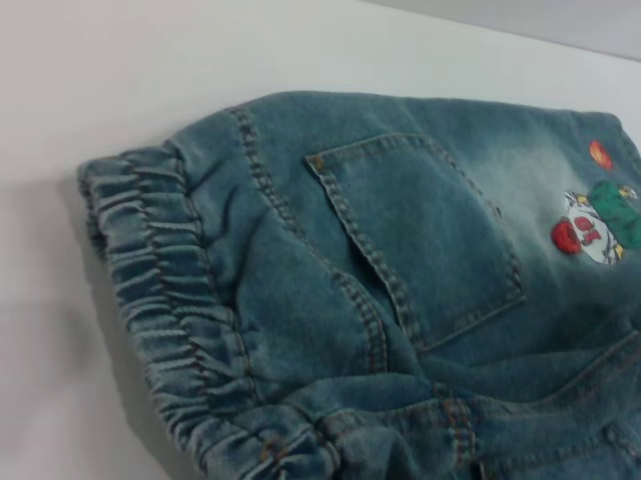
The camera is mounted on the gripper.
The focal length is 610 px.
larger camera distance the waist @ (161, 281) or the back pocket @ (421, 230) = the back pocket
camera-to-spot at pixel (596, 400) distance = 297 mm
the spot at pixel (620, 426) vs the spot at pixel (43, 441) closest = the spot at pixel (43, 441)
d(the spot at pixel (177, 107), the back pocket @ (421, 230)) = 146 mm
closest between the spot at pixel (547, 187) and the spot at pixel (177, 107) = the spot at pixel (177, 107)
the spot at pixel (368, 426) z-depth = 243 mm
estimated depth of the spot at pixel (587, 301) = 392 mm
